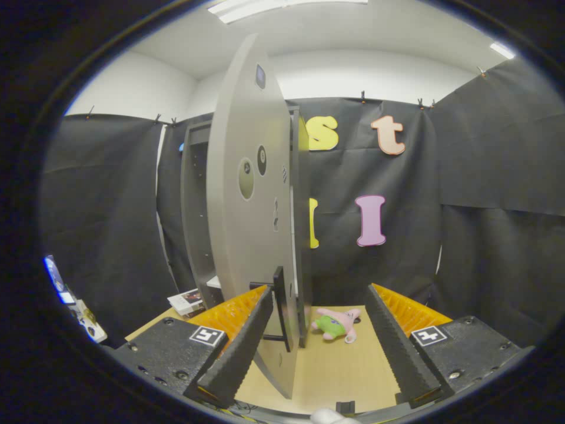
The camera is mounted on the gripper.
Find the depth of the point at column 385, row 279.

It's 0.966 m away.

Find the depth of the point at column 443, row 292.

It's 0.769 m away.

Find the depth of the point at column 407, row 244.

It's 0.921 m away.

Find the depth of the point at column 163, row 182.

It's 1.187 m away.

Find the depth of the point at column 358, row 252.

It's 0.986 m away.

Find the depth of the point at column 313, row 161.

It's 1.012 m away.

